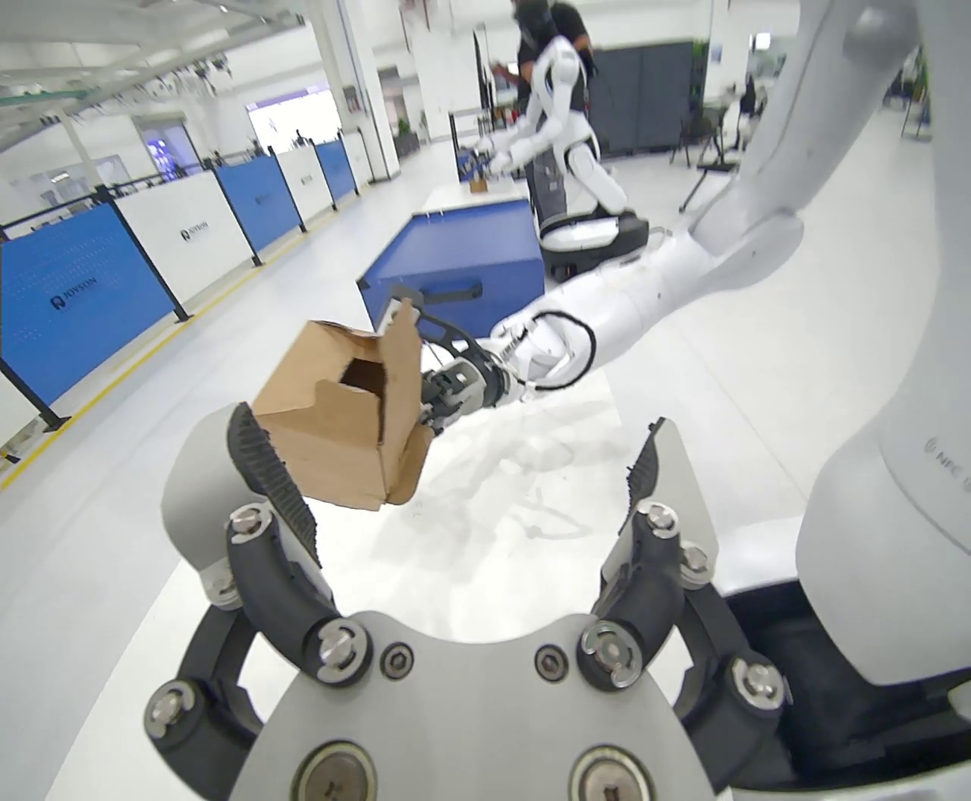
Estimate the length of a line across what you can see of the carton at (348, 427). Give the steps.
Real size ≈ 13.9 cm
Opposite edges: (324, 321), (367, 509)
Size in pixels = √((367 − 324)² + (509 − 321)²) = 193 px
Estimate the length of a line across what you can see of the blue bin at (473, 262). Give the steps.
Real size ≈ 40.0 cm
Opposite edges: (359, 289), (542, 262)
Size in pixels = √((542 − 359)² + (289 − 262)²) = 185 px
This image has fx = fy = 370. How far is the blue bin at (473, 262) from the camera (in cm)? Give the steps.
Depth = focal length × real size ÷ size in pixels = 370 × 40.0 ÷ 185 = 80.0 cm
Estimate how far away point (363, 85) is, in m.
5.474
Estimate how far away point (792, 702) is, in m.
0.557
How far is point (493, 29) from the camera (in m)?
5.234
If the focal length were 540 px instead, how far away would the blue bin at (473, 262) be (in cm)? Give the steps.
Depth = focal length × real size ÷ size in pixels = 540 × 40.0 ÷ 185 = 116.8 cm
